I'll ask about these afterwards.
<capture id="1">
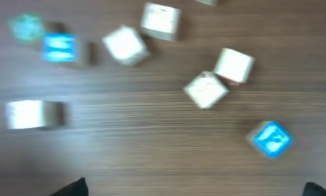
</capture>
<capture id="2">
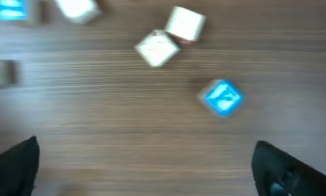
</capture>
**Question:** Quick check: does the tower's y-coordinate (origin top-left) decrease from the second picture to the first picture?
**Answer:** no

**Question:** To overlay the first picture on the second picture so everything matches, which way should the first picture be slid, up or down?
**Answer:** up

